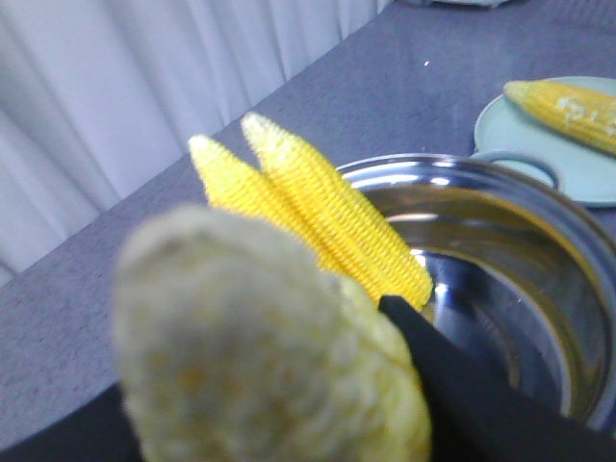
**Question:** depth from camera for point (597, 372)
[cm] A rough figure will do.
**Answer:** about 26 cm

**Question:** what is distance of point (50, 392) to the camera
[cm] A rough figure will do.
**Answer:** about 45 cm

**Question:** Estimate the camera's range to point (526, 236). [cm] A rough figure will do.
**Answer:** about 32 cm

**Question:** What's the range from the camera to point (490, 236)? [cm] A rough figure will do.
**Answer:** about 35 cm

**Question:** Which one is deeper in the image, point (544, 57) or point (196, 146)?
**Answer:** point (544, 57)

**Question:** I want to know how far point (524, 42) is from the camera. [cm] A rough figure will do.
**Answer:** about 67 cm

